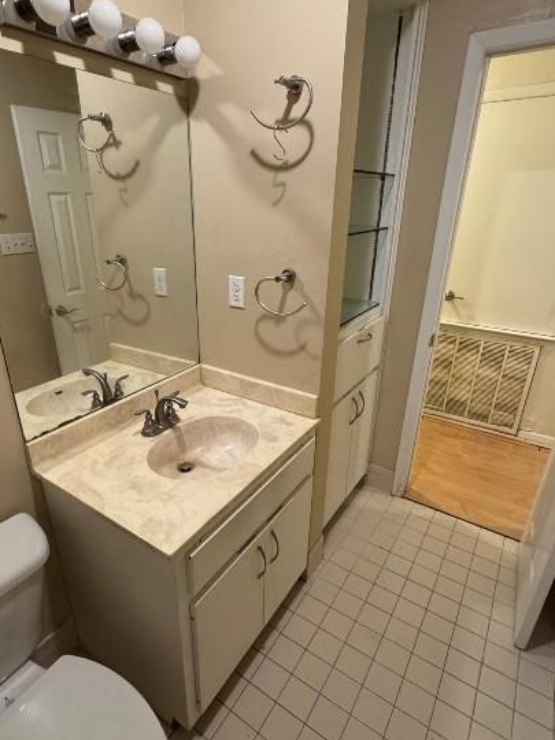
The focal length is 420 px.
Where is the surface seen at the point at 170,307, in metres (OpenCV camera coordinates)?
(-0.41, -0.23, 1.53)

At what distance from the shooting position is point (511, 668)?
4.98ft

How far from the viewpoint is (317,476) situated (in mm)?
1600

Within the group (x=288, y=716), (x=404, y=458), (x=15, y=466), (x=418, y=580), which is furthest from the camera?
(x=404, y=458)

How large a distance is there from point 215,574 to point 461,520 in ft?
5.17

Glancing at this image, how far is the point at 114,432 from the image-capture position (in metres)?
1.34

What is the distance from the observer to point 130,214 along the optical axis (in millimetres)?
1360

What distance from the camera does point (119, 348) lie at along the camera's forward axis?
1.40m

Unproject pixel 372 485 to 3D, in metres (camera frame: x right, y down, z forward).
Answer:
(0.51, 0.65, 2.40)

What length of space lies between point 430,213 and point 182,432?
4.54 feet

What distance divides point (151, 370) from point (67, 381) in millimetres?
332

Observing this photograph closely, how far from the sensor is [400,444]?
2242 mm

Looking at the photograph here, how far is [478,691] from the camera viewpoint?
4.70 feet

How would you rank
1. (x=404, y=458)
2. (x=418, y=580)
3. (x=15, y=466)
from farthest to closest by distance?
(x=404, y=458), (x=418, y=580), (x=15, y=466)

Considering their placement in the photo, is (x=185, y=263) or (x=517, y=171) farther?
(x=517, y=171)

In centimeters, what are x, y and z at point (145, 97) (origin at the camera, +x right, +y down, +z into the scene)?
(-41, -84, 128)

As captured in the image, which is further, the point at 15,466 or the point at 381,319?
the point at 381,319

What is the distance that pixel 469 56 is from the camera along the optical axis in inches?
65.1

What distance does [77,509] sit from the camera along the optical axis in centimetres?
107

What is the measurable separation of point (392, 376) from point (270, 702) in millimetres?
1453

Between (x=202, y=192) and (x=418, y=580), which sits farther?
(x=418, y=580)

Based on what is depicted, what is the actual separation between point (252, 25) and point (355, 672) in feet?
6.70

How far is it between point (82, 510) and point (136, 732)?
0.50 m
